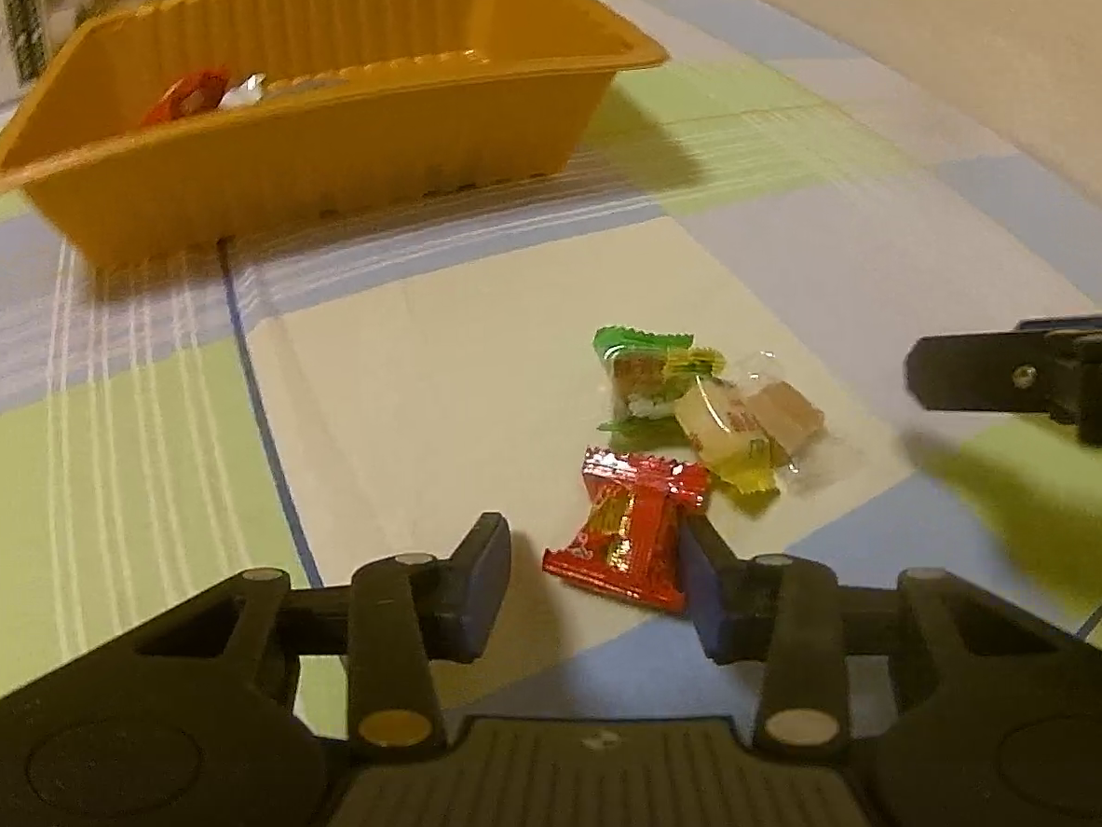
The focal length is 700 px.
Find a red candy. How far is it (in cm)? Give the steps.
Location: (619, 554)
Edges: (610, 595), (643, 454)
Span in the image = √((643 − 610)² + (595 − 454)²) = 145 px
True span ≈ 3.5 cm
Depth = focal length × true span ÷ span in the image = 700 × 3.5 ÷ 145 = 16.9 cm
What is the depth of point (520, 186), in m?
0.292
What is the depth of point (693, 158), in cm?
32.7
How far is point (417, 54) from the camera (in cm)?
38.5
